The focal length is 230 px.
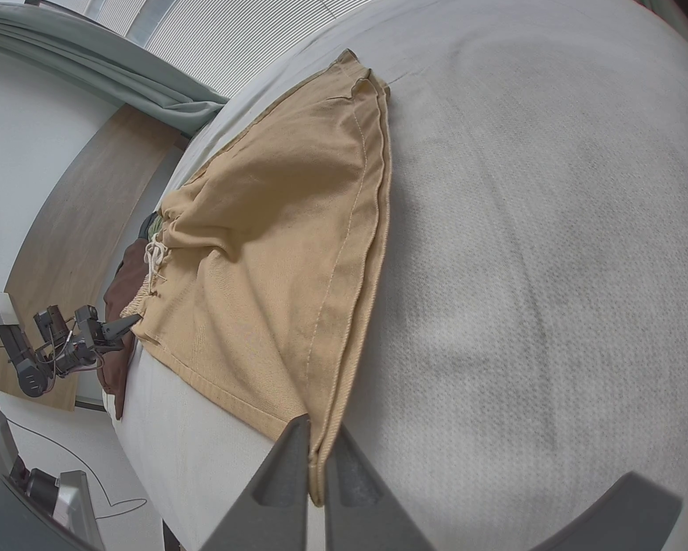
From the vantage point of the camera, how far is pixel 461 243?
93 mm

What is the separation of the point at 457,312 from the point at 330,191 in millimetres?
96

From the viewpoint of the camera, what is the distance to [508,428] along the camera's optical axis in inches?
2.27

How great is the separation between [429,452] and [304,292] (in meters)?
0.089

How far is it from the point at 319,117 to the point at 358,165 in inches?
2.14

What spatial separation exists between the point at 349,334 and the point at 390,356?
2.1cm

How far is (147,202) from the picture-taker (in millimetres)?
826

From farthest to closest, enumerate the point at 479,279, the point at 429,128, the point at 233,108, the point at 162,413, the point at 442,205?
the point at 233,108 > the point at 162,413 > the point at 429,128 > the point at 442,205 > the point at 479,279

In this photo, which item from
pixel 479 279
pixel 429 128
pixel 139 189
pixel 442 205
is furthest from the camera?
pixel 139 189

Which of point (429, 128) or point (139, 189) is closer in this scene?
point (429, 128)

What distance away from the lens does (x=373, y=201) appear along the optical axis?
0.106m

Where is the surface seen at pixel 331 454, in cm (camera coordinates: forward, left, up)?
(6.1, 0.3, -5.7)

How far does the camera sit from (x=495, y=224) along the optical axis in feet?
0.287

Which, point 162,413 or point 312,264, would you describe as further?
point 162,413

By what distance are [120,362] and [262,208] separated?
469mm

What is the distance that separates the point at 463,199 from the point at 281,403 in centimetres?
13.0

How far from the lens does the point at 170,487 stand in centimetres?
13.1

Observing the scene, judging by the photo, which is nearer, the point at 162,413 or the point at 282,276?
the point at 282,276

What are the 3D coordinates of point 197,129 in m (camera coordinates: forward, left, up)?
(0.985, 0.764, 0.824)

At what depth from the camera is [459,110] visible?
0.393 feet

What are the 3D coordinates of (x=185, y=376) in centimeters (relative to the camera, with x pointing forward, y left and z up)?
(16.4, 14.3, -9.0)

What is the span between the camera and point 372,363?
9.4cm

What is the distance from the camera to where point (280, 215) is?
6.11 inches
